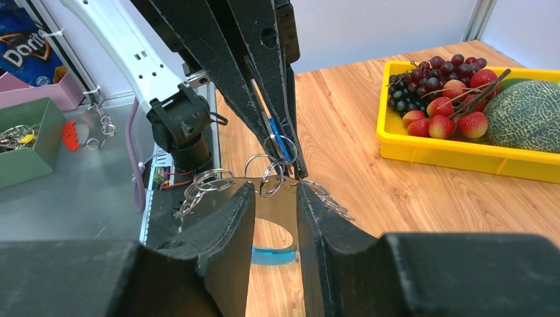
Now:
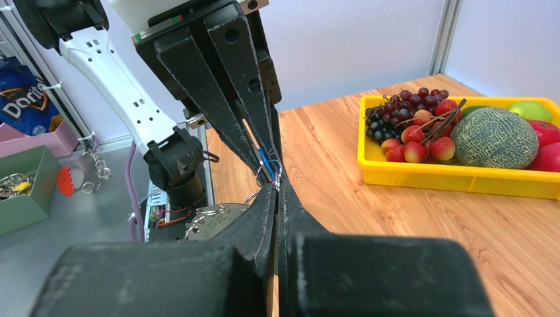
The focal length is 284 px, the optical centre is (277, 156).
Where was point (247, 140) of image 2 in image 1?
[256, 107]
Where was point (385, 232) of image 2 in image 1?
[399, 211]
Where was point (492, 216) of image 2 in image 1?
[519, 202]
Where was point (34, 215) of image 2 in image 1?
[39, 169]
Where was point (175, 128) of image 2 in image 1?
[180, 86]
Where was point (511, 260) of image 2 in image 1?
hidden
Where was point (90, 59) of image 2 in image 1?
[86, 2]
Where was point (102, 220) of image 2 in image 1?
[108, 178]
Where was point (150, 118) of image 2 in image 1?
[153, 73]
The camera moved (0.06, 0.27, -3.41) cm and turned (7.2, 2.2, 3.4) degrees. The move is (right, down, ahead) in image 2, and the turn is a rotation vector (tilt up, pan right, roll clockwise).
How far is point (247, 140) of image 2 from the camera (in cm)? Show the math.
In image 1: (256, 107)
Lens distortion: small
Corrected for the turn = (256, 107) rotated by (-7.2, -2.2, -3.4) degrees = (244, 145)
Shift in y = 145 - 140 = 5 px, too small to triangulate
Estimated depth ≈ 18.0 cm
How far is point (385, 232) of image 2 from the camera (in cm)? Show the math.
In image 1: (399, 211)
Lens distortion: small
Corrected for the turn = (399, 211) rotated by (-7.2, -2.2, -3.4) degrees = (394, 241)
Shift in x = 394 - 385 = 9 px, too small to triangulate
Estimated depth ≈ 44.8 cm
